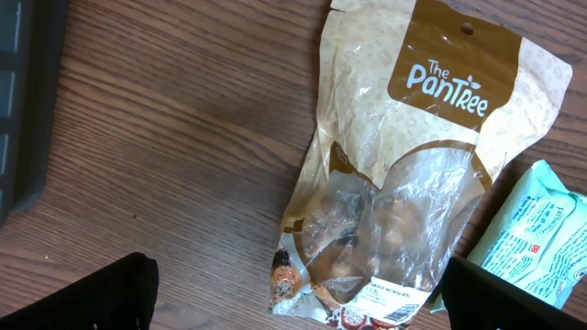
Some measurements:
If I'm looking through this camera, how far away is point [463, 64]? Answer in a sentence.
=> The camera is 16.0 centimetres from point [463, 64].
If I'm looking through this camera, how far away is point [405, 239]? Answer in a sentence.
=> The camera is 18.3 centimetres from point [405, 239].
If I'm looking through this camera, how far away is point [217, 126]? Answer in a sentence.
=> The camera is 21.0 centimetres from point [217, 126].
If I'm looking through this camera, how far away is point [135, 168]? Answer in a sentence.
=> The camera is 22.1 centimetres from point [135, 168].
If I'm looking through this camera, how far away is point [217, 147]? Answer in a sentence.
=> The camera is 21.3 centimetres from point [217, 147].
